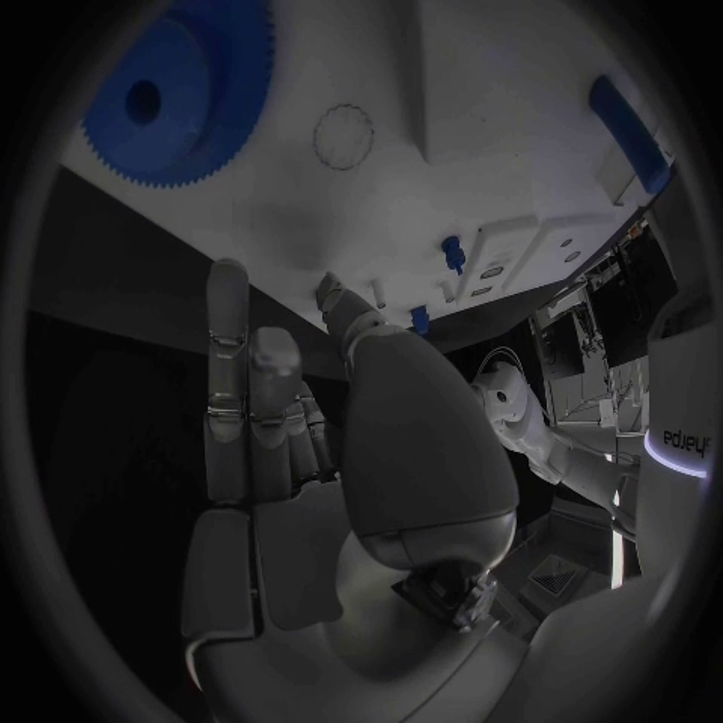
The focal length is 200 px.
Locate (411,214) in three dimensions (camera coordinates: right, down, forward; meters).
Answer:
(0.032, -0.066, 0.102)

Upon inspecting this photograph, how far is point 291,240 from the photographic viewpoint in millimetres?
101

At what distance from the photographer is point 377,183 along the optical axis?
0.263 ft

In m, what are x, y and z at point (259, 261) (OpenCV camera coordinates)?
(-0.058, -0.047, 0.108)

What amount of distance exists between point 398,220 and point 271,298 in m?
0.104

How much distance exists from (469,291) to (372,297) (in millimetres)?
105

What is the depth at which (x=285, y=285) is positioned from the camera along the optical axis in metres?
0.136

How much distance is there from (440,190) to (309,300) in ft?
0.385

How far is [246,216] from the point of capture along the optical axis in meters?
0.078

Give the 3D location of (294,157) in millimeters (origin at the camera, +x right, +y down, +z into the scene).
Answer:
(-24, -63, 61)

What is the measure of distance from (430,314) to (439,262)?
4.34 inches

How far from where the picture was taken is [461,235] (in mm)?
123

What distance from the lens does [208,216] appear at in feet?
0.227

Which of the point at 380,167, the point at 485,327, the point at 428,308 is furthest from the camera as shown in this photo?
the point at 485,327

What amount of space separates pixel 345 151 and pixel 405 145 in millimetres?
25

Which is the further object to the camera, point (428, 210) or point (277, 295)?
point (277, 295)

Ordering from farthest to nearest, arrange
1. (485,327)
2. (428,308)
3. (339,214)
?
(485,327), (428,308), (339,214)

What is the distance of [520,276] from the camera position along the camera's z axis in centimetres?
17.8

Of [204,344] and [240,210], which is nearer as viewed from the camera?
[240,210]

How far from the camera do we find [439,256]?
14.4 cm

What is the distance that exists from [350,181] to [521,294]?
32.1 cm

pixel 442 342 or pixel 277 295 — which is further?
pixel 442 342

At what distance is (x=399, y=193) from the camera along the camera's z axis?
8.7 centimetres
